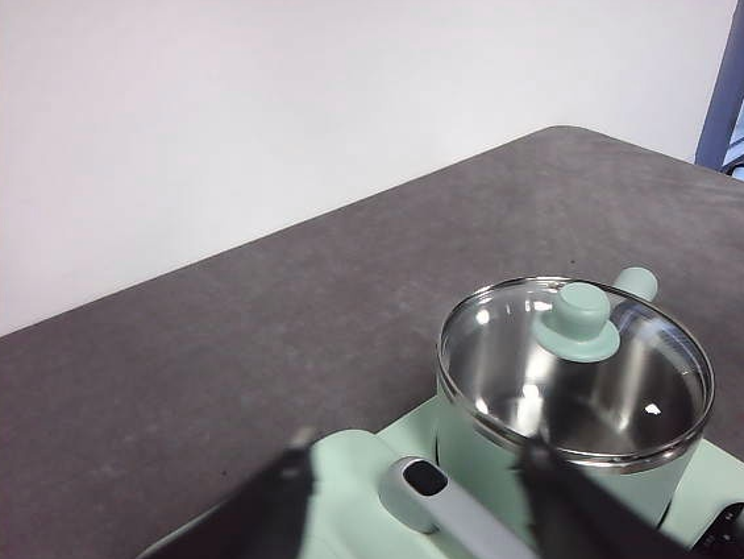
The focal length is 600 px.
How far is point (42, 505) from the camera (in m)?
0.434
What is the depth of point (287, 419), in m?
0.502
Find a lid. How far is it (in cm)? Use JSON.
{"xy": [581, 365], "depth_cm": 35.5}
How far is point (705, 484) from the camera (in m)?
0.398
